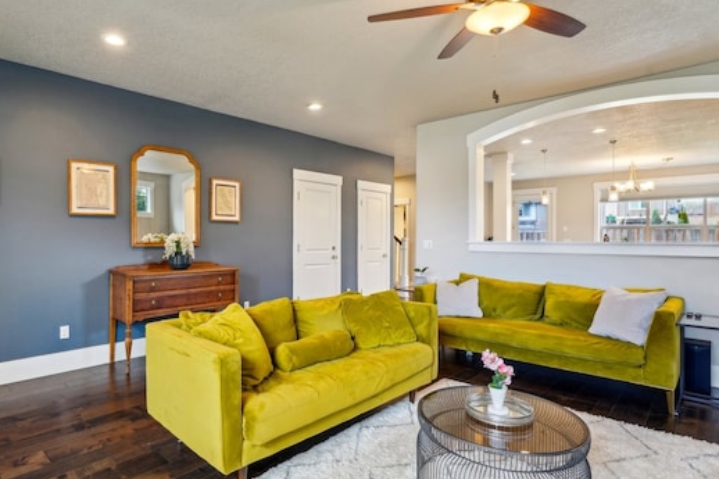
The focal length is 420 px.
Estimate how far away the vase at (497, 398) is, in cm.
201.8
